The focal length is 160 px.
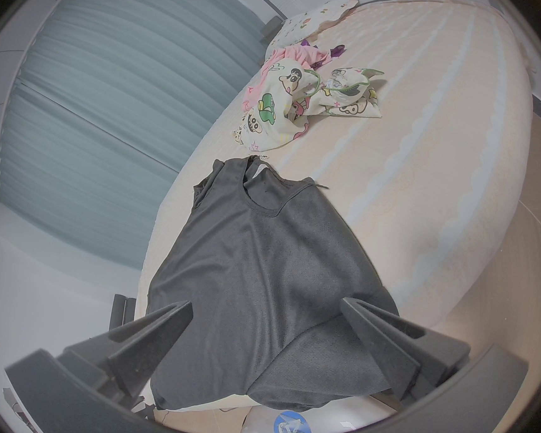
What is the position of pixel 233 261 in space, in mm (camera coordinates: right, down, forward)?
(-52, 65, 223)

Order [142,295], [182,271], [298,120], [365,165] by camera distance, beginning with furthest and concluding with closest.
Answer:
[142,295] → [182,271] → [298,120] → [365,165]

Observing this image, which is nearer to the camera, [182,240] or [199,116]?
[182,240]

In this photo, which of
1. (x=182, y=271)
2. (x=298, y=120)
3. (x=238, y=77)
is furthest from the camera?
(x=238, y=77)

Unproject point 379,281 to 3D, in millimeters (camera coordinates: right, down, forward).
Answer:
(80, 47, 101)

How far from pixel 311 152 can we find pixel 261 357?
255mm

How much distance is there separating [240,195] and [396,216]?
23.6cm

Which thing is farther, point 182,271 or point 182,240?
point 182,240

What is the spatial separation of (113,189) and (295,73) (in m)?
2.03

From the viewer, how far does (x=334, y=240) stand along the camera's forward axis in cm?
13.5

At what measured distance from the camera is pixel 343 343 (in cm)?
9.2

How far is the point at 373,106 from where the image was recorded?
0.535 ft

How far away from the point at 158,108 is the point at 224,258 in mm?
1610

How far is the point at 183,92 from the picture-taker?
1.11m

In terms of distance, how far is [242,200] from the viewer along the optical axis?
0.904ft

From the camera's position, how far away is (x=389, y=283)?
0.328 feet

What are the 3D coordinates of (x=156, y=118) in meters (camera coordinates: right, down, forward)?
(-1.005, -0.892, 1.130)

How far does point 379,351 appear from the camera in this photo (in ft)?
0.16

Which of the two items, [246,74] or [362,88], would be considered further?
[246,74]

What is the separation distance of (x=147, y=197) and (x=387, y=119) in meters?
2.02

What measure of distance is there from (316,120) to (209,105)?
4.833 ft

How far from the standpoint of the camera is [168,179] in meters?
1.49

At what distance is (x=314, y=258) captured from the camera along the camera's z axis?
14.3 centimetres
